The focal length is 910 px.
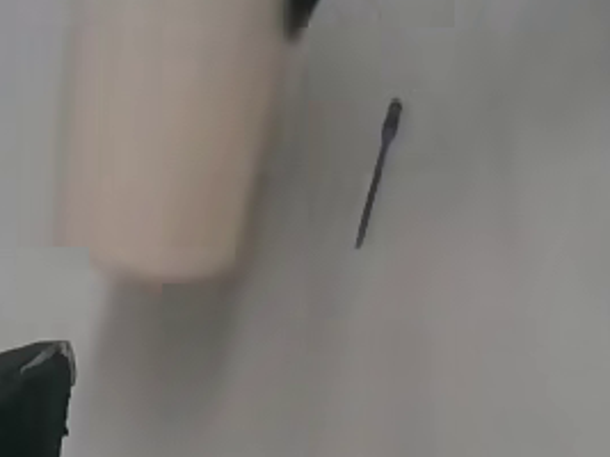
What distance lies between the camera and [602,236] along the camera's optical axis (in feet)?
1.209

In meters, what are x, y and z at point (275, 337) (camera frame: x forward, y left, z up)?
(0.350, 0.011, -0.043)

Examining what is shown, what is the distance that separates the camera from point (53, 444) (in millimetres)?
97

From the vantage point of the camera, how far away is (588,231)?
372mm

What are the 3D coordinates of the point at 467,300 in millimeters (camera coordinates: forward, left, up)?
(355, -64, -29)

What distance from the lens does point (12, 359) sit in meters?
0.093

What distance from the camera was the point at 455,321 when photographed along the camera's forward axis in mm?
348

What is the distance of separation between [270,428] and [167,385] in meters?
0.045

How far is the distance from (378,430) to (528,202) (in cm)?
13.2

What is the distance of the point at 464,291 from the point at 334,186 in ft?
0.276

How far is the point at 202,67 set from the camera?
0.228m

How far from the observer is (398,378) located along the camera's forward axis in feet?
1.084

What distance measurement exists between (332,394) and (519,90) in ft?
0.653

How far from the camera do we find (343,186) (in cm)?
40.9

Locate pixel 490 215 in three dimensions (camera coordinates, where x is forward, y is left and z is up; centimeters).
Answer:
(38.9, -7.9, 0.5)

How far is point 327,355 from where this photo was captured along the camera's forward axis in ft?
1.119
